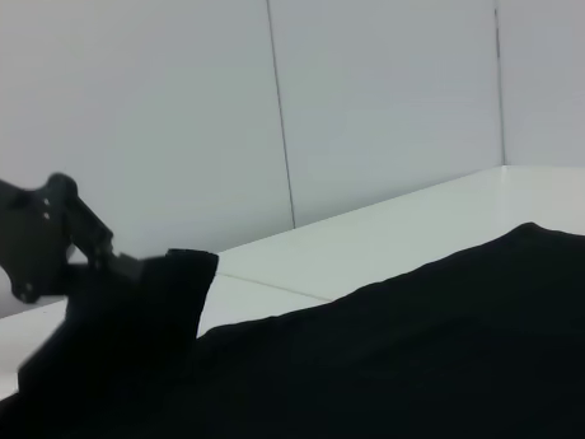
**Question:** How far back from the lens is the spot at pixel (455, 318)?
**Answer:** 61.4 cm

**Question:** Which lies at the greater depth: the spot at pixel (213, 404) or the spot at pixel (397, 102)?
**Answer:** The spot at pixel (397, 102)

**Question:** Estimate, in the real 3D scene, the distance from the spot at pixel (335, 32) to the spot at pixel (213, 404).
**Answer:** 64.9 cm

**Question:** in the picture how much farther away the spot at pixel (321, 113) is than the spot at pixel (441, 369)
**Answer:** 50.9 cm

**Question:** the depth at the spot at pixel (335, 32)?
**Answer:** 102.5 cm

**Question:** Along the viewing direction, how far away is the spot at pixel (87, 1)?
**Answer:** 82.8 cm

**Question:** What is the distance between the spot at pixel (397, 102) and the spot at pixel (321, 113), measured point to point?
**Answer:** 13.6 cm

